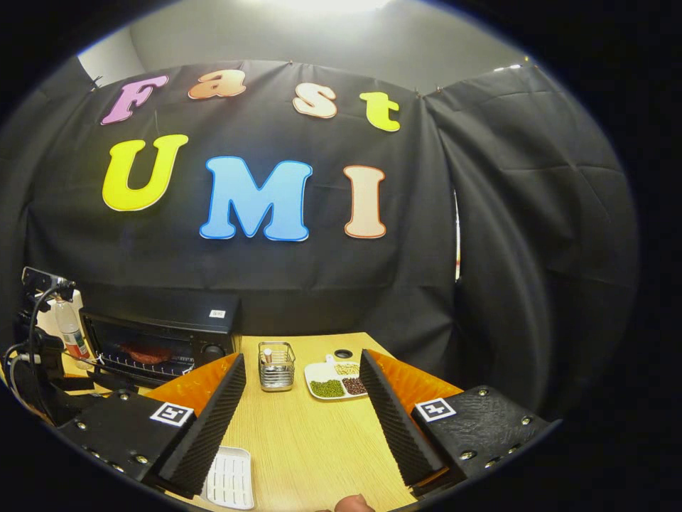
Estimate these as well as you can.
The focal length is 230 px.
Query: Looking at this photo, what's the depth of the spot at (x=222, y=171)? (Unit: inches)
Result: 24
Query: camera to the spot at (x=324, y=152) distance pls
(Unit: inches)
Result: 29
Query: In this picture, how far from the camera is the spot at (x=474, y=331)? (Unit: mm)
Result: 741
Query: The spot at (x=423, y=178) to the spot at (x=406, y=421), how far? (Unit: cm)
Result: 97
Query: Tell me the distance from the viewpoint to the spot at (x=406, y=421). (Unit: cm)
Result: 7
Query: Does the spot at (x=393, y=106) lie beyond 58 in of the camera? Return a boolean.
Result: false
